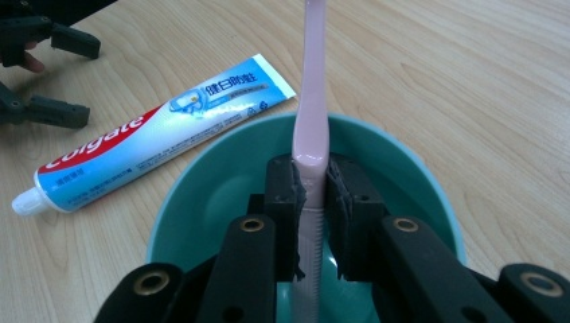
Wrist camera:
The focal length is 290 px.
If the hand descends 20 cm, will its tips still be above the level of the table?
no

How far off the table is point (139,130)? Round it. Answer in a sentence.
Relative to the table, the height of point (139,130) is 3 cm.

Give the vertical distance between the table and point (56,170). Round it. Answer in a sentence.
Relative to the table, the height of point (56,170) is 4 cm.

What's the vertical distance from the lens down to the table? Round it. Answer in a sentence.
The camera is 18 cm above the table.

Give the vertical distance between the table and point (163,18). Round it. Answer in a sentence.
Measured up from the table, point (163,18) is at 0 cm.

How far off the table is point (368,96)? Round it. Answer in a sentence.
Measured up from the table, point (368,96) is at 0 cm.

